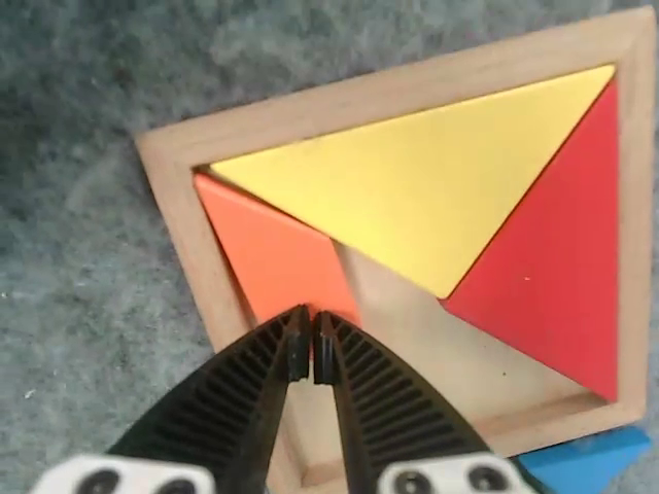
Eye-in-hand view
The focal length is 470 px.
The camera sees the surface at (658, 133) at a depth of 0.13 meters.
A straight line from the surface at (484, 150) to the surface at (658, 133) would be 0.06 meters long.
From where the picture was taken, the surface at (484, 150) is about 0.11 meters away.
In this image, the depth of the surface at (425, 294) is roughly 0.13 meters.
